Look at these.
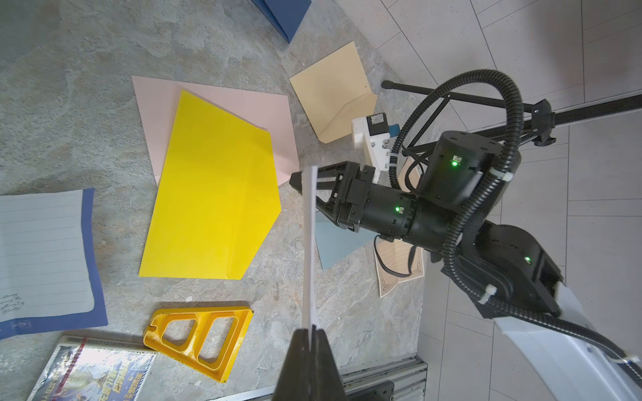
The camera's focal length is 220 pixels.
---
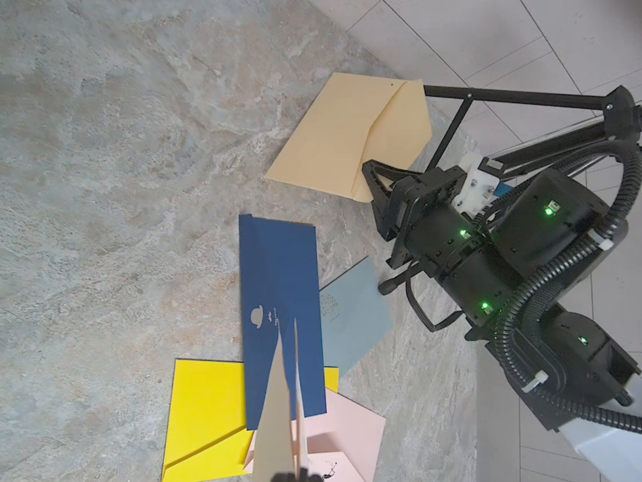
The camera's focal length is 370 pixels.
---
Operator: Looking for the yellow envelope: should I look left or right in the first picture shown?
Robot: left
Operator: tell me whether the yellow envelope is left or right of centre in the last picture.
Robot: left
